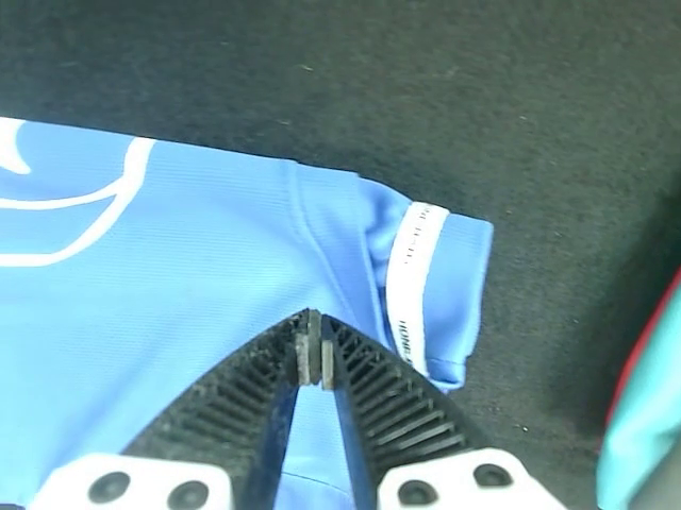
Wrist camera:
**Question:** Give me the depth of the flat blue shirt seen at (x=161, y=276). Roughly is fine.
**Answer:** 18 centimeters

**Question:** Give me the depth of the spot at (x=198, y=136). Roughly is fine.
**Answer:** 17 centimeters

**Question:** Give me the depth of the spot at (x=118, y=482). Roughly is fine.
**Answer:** 8 centimeters

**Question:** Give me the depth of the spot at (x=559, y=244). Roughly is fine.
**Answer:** 18 centimeters

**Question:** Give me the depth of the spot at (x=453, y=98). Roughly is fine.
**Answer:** 17 centimeters

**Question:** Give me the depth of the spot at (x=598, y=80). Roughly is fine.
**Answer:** 17 centimeters

